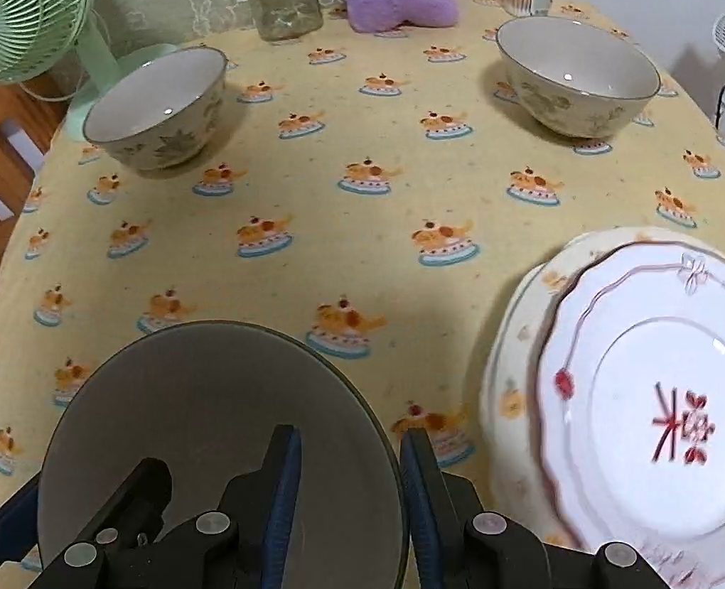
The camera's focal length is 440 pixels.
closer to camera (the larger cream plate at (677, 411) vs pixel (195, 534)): Pixel (195, 534).
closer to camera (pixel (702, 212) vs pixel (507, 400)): Pixel (507, 400).
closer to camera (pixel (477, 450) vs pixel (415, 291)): Pixel (477, 450).
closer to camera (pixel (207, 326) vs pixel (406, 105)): Pixel (207, 326).
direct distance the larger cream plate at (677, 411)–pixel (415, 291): 159 millimeters.
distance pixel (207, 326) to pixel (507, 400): 120 millimeters.
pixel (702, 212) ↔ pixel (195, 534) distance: 367 millimeters.
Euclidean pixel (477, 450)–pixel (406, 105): 271 millimeters.
